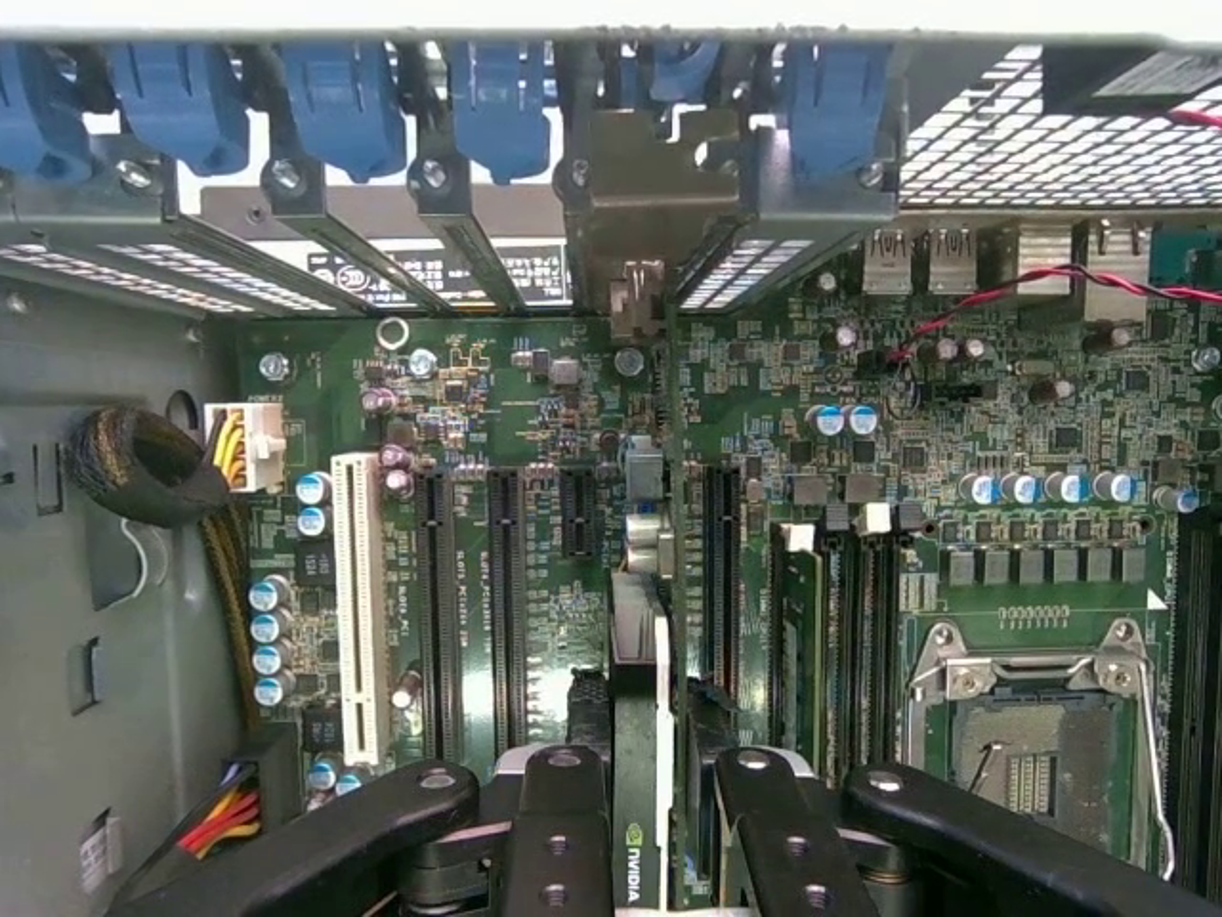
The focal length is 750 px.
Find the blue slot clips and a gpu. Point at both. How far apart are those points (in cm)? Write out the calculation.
Blue slot clips: pixel (346, 98), depth ~ 8.8 cm
Gpu: pixel (640, 767), depth ~ 12.7 cm
Offset across the image ~ 10.1 cm
Depth offset = 12.7 - 8.8 = 3.9 cm
Straight-line distance = sqrt(offset across the image**2 + depth offset**2) = sqrt(10.1**2 + 3.9**2) = 10.8 cm
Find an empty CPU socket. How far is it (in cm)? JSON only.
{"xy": [1041, 734], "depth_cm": 22.6}
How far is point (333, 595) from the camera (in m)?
0.215
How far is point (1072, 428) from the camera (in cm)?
22.0
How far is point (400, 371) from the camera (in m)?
0.213
